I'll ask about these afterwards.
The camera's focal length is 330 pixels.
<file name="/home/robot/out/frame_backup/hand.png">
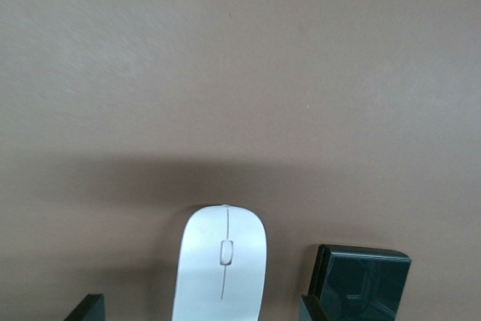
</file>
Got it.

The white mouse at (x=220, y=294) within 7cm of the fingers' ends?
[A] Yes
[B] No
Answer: A
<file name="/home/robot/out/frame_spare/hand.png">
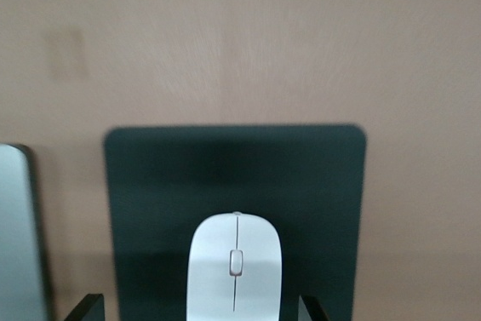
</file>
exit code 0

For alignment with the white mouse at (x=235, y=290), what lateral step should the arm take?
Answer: right by 1.8cm
